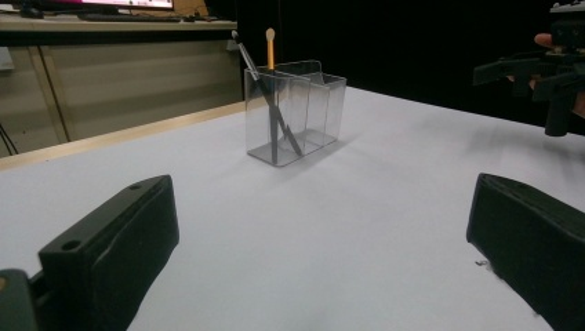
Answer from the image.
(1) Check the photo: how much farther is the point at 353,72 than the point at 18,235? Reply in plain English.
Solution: The depth gap between the point at 18,235 and the farther point at 353,72 is 1125 mm.
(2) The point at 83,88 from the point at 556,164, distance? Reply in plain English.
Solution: Between the point at 83,88 and the point at 556,164, the distance is 1572 mm.
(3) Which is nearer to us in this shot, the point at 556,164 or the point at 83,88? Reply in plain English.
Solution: Measured from the camera, the closer of the point at 556,164 and the point at 83,88 is the point at 556,164.
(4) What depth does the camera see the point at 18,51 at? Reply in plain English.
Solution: The camera sees the point at 18,51 at a depth of 1065 mm.
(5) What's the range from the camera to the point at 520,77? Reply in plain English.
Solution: In this image, the depth of the point at 520,77 is roughly 408 mm.
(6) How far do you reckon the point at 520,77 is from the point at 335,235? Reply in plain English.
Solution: The segment joining the point at 520,77 and the point at 335,235 has a length of 368 mm.
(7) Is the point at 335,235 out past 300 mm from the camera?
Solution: No.
